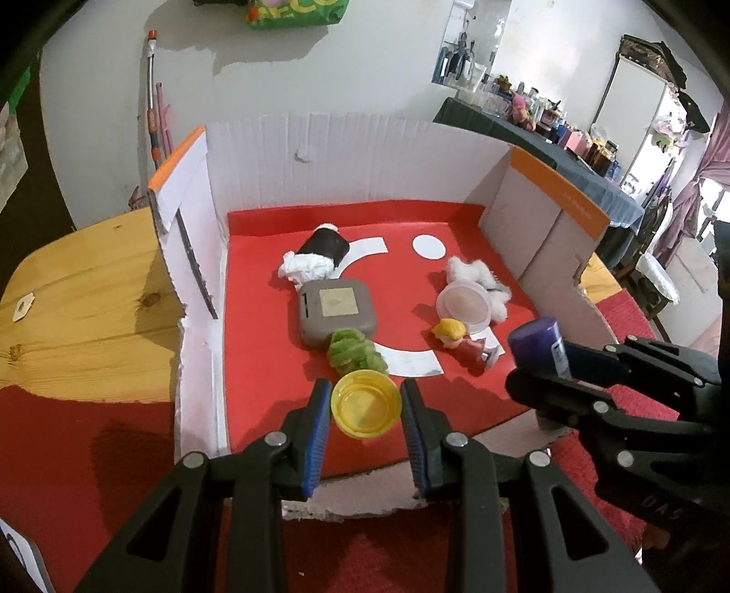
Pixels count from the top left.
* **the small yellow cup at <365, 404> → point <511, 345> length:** 7.2 centimeters
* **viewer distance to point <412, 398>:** 10.1 centimeters
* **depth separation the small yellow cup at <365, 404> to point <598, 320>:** 4.8 centimeters
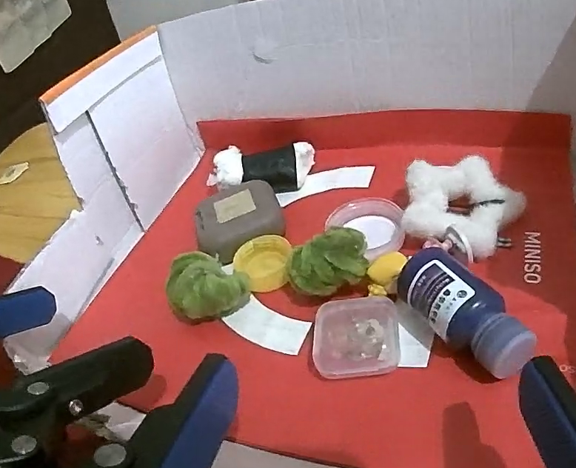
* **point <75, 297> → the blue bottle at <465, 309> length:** 21.2 centimeters
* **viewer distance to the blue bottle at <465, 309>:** 15.0 centimeters
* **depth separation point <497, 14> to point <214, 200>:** 6.1 centimeters
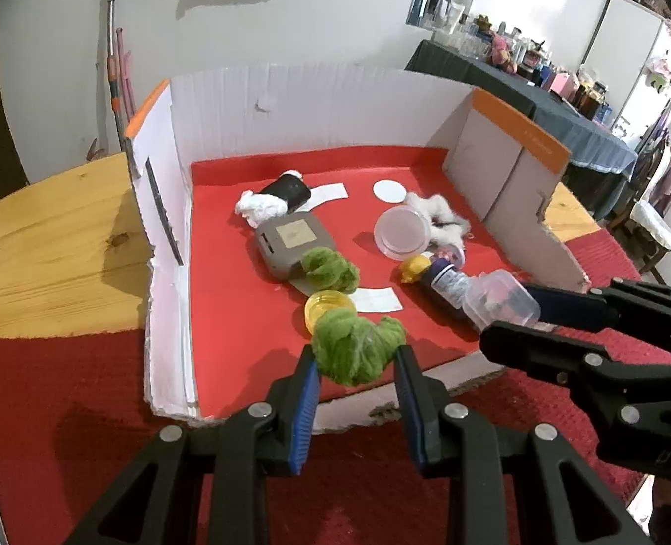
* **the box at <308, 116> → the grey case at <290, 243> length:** 12.0 centimeters
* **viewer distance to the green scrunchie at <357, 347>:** 10.7 centimeters
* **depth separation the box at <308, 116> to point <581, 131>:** 48.4 centimeters
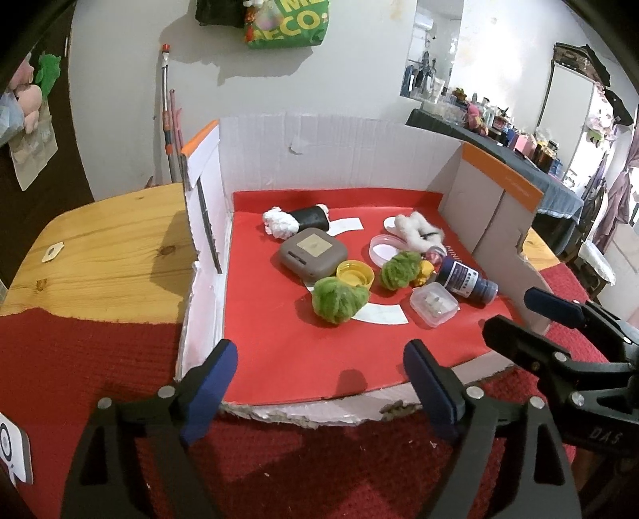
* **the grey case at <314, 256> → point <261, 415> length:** 12.8 centimeters
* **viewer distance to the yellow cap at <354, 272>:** 20.1 centimeters
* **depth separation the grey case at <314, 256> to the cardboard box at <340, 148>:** 3.5 centimeters
